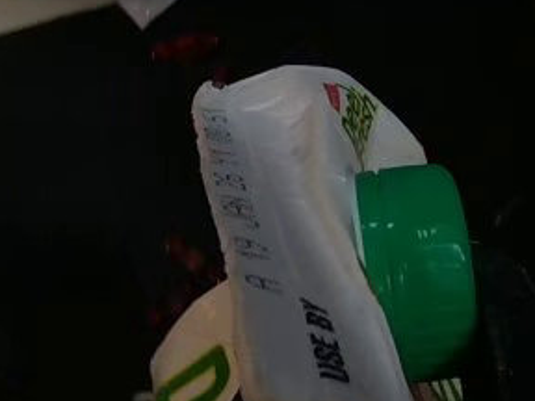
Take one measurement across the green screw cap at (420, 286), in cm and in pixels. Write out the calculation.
Real span ≈ 2.6 cm
Opposite edges: (406, 168), (432, 378)
Span in pixels = √((432 - 406)² + (378 - 168)²) = 212 px
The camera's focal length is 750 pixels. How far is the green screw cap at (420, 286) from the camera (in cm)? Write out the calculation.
Distance from the camera = focal length · real span / span in pixels = 750 · 2.6 / 212 = 9.2 cm
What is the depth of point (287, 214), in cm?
8.1
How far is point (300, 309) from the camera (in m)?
0.072
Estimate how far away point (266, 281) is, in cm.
7.3
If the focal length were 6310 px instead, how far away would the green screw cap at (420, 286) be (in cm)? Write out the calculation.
Distance from the camera = focal length · real span / span in pixels = 6310 · 2.6 / 212 = 77.4 cm
